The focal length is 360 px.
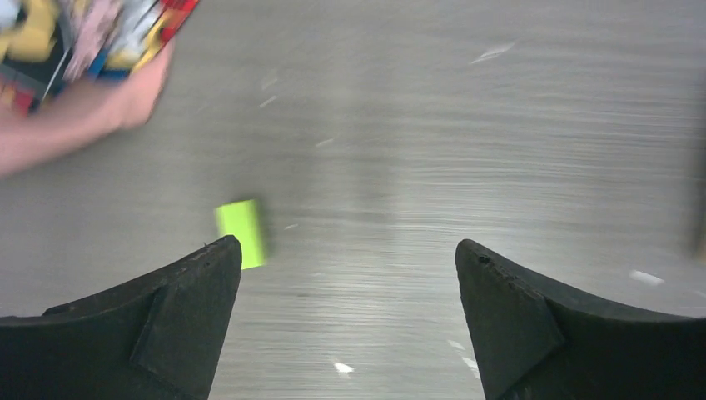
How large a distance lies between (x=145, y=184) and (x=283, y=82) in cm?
13.7

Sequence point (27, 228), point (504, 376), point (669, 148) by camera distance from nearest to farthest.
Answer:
1. point (504, 376)
2. point (27, 228)
3. point (669, 148)

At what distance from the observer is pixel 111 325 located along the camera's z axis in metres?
0.069

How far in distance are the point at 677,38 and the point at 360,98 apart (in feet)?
0.942

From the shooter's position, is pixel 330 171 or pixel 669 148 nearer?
pixel 330 171

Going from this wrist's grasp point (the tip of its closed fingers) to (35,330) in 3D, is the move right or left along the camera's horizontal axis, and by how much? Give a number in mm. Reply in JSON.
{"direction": "left", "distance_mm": 45}

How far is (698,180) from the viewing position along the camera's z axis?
32.1 centimetres

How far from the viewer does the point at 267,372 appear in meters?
0.297

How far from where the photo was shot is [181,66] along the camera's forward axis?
11.15 inches

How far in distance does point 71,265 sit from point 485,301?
0.315 metres

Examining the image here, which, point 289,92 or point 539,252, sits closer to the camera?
point 289,92

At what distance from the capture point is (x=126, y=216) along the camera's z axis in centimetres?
28.4

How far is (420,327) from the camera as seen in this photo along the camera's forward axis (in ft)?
1.002

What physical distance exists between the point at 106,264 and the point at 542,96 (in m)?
0.387

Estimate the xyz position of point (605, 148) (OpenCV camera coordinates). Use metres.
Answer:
(0.222, -0.047, 0.313)

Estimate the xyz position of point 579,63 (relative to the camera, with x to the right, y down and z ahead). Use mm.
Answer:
(197, -120, 309)

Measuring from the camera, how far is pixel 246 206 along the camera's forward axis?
273 mm

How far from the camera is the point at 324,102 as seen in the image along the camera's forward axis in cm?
29.3

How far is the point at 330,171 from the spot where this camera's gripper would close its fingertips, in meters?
0.153

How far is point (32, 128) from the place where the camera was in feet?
0.787

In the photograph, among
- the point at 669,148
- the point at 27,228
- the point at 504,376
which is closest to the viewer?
the point at 504,376

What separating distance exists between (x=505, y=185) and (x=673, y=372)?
272 mm

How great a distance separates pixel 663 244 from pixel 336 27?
0.346m

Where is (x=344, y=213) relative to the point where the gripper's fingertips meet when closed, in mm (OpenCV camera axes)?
(-5, -8, 148)

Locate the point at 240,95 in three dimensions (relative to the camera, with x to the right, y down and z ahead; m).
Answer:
(-0.090, -0.086, 0.288)

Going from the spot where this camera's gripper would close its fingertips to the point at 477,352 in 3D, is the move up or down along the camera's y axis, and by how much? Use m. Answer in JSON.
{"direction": "down", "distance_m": 0.034}
